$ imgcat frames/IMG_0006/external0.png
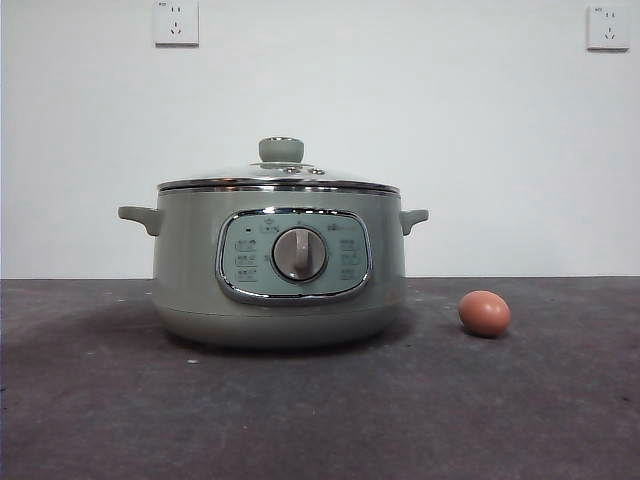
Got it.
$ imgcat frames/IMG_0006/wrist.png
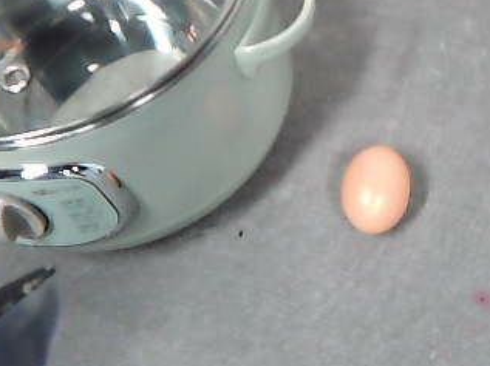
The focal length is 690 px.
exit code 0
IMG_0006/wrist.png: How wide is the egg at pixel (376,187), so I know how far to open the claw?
approx. 44 mm

